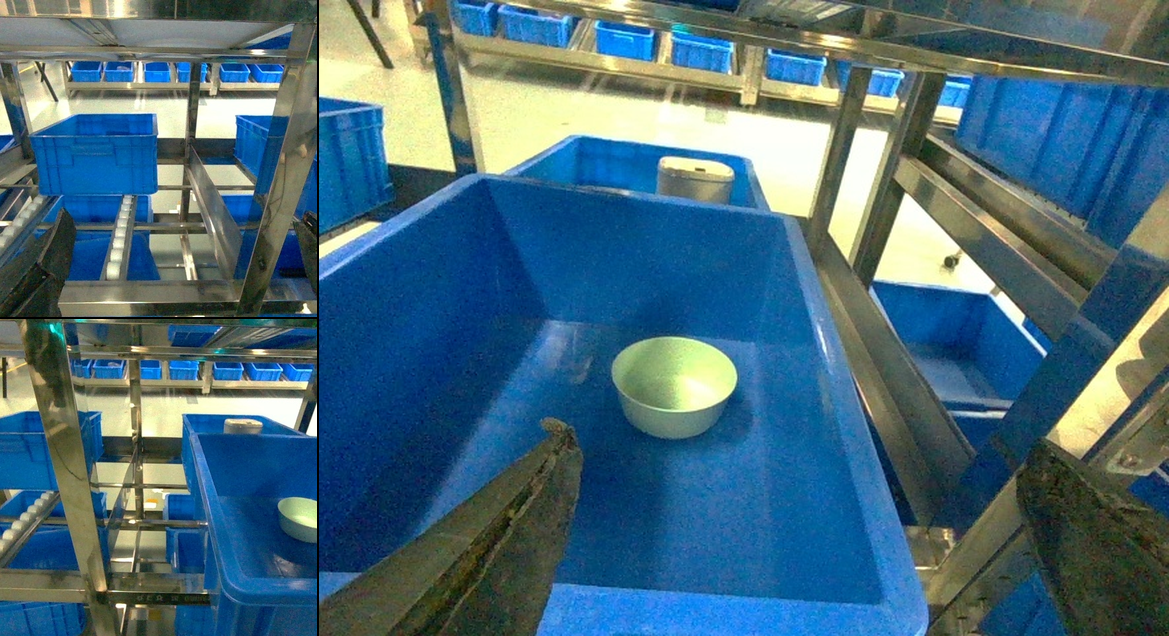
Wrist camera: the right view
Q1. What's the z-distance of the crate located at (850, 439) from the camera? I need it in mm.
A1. 287mm.

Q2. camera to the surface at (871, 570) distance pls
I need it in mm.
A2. 223mm.

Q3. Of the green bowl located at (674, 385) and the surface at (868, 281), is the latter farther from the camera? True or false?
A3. True.

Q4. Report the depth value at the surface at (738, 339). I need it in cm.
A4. 67.2cm.

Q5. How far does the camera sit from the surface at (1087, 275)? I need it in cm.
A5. 50.8cm.

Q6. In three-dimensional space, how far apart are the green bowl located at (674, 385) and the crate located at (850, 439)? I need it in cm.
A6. 31.2cm.

